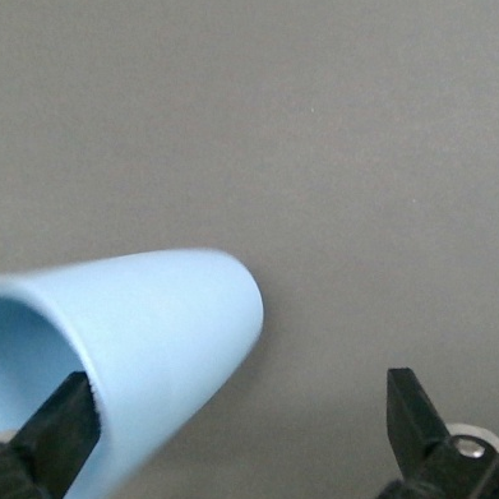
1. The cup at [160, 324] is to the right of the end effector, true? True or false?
False
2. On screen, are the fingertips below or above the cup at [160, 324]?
Below
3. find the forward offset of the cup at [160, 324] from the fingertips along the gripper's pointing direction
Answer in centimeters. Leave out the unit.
1
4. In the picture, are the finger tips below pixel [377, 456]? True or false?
False
